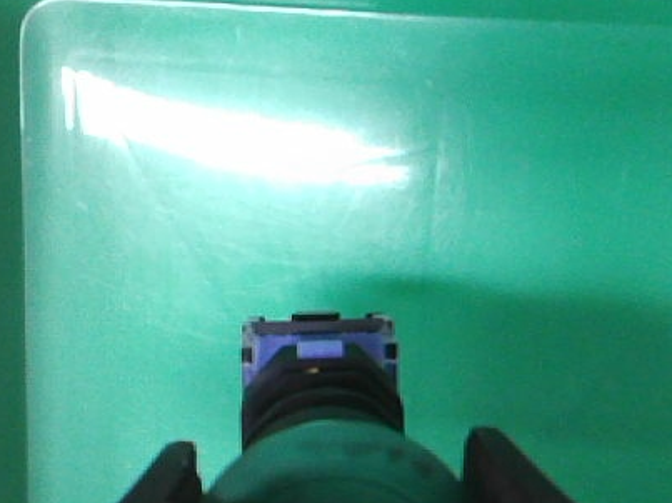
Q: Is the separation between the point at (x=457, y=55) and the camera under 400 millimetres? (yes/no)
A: Yes.
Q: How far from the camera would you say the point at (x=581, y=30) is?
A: The camera is 191 millimetres from the point at (x=581, y=30).
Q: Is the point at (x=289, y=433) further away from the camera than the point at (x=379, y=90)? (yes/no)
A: No.
